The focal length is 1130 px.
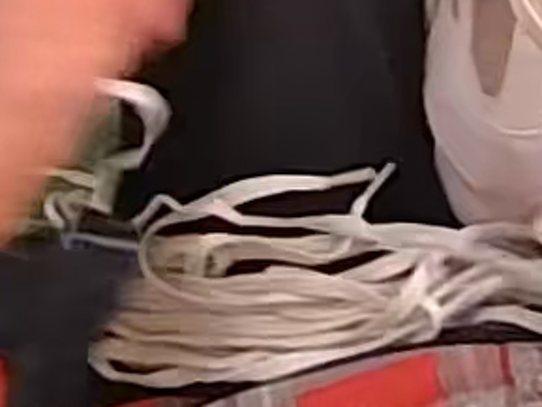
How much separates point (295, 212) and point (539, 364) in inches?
4.49

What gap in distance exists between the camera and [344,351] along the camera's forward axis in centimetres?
45.0

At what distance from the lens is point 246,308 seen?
0.449 metres

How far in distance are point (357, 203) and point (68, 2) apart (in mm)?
139

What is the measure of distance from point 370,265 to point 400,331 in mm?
29

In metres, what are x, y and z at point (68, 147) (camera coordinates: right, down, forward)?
(-0.068, -0.019, 0.391)

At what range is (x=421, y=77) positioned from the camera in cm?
46.5

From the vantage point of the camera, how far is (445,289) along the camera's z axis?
45.3cm

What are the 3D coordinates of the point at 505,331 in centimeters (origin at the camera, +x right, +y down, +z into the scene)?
(9.9, 5.4, 46.9)

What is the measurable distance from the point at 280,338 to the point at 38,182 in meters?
0.120

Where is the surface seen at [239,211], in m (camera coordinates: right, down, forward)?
(-0.012, 0.003, 0.439)

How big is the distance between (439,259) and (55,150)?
16.6 cm

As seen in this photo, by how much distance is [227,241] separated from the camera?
0.435 meters

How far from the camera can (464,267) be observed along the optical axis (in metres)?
0.465

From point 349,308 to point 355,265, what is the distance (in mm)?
18

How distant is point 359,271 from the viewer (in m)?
0.454

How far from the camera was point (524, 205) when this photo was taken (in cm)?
45.8

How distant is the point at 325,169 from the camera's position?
0.448 m
